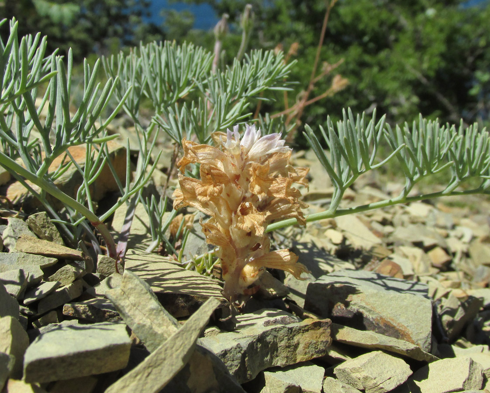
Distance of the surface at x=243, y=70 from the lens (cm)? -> Measured from the camera, the surface at x=243, y=70 is 42.0 cm away.
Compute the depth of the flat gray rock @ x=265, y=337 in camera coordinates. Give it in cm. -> The flat gray rock @ x=265, y=337 lies at roughly 30.8 cm from the camera.
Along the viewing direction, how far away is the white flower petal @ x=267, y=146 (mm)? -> The distance between the lens and the white flower petal @ x=267, y=146 is 320 mm.
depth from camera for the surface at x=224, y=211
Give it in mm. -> The depth of the surface at x=224, y=211 is 323 mm.
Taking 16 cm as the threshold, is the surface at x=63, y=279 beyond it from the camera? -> Yep
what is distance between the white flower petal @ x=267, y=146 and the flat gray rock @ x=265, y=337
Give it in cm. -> Going straight from the white flower petal @ x=267, y=146 to the flat gray rock @ x=265, y=337 covers 9.2 cm.
